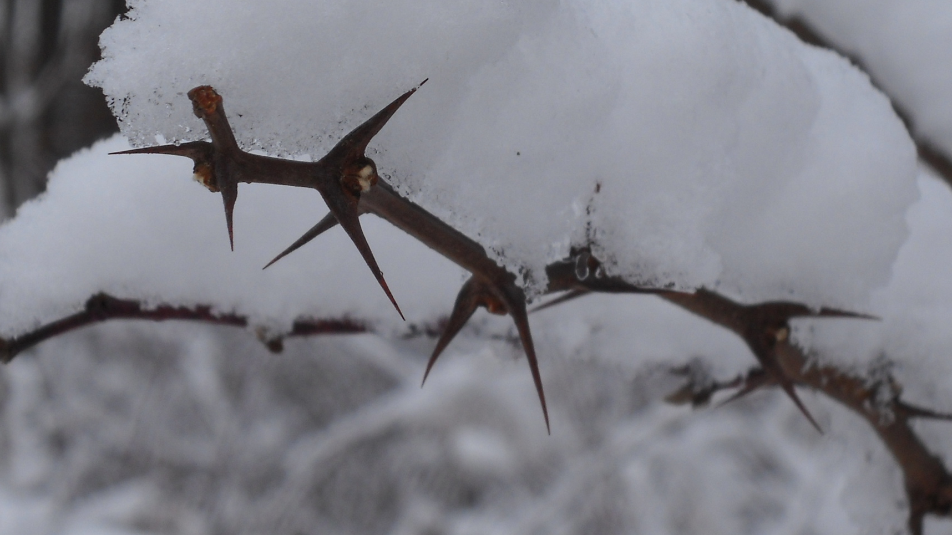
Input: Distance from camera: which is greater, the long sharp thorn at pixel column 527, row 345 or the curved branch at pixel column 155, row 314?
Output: The curved branch.
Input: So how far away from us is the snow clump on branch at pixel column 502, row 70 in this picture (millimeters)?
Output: 197 millimeters.
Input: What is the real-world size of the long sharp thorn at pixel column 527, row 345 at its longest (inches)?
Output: 0.8 inches.
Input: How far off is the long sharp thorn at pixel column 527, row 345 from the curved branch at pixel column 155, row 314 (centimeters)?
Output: 6.8 centimeters.
